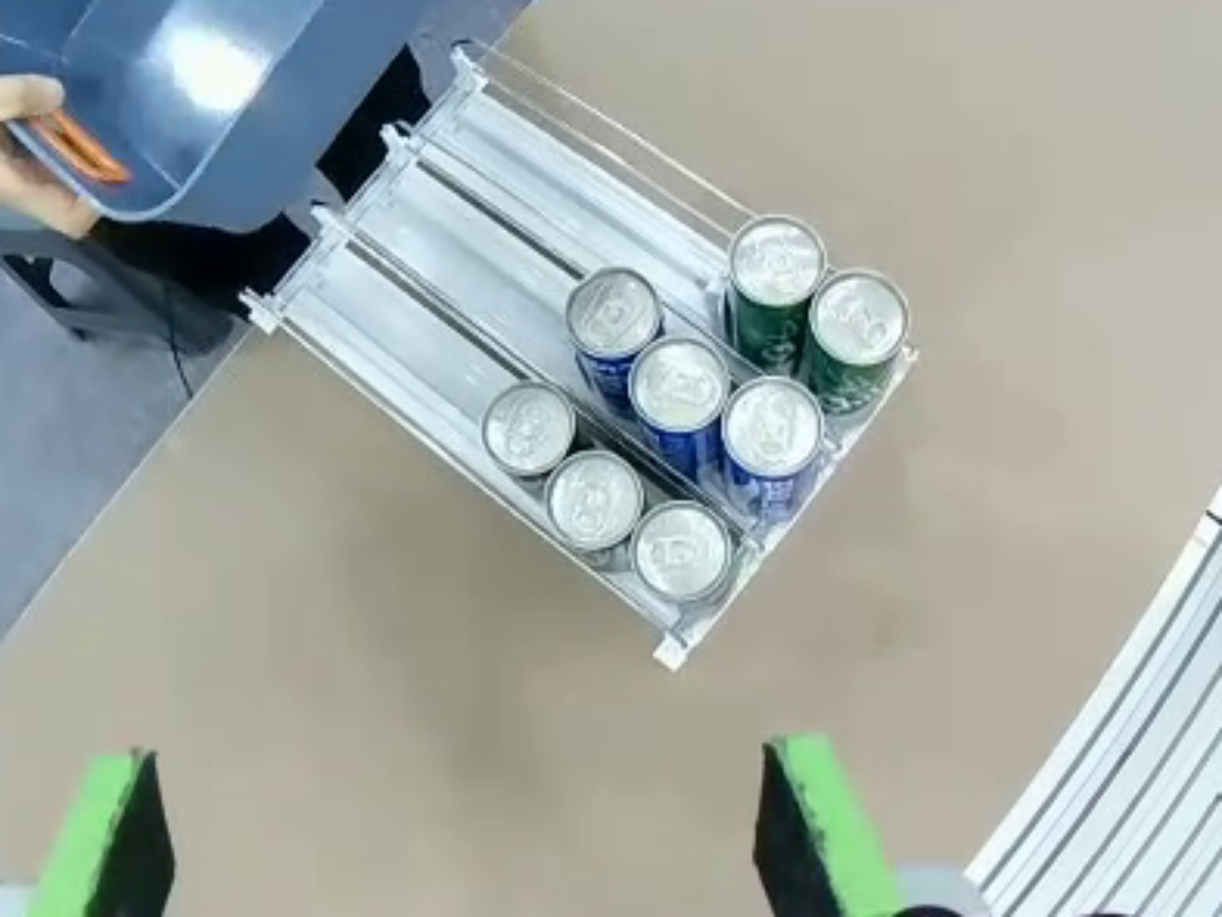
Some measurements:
For the blue beverage can at (679, 374), the stationary target, which direction must the rack at (430, 296) be moved horizontally in the image?

right

Express, in the camera's frame, the shift needed to bring the blue beverage can at (679, 374) to the location of the green can at (775, 253): left/right, up/down, forward/back. Report lengths in centimeters.

5.4 centimeters right, 6.4 centimeters up, 0.6 centimeters forward

is the green can at (775, 253) more than 2 centimeters across
True or false?

true

